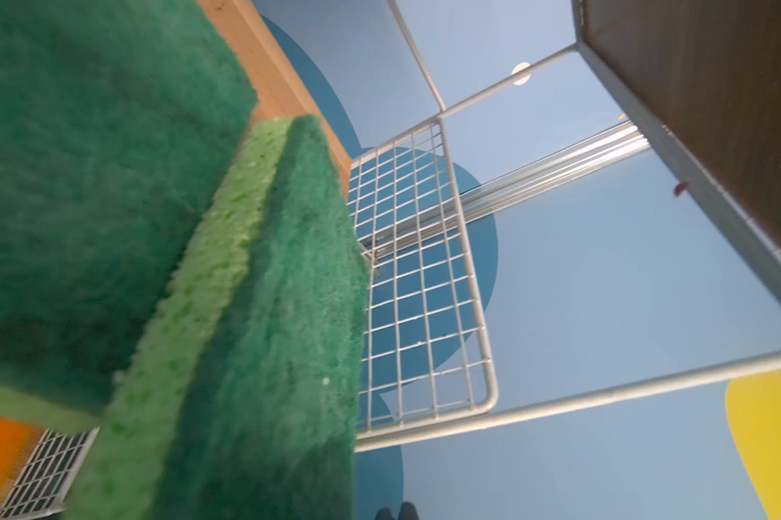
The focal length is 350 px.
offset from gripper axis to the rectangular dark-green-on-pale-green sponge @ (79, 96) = 6cm to the left / 9cm up.
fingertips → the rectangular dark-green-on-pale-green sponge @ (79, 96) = 11cm.
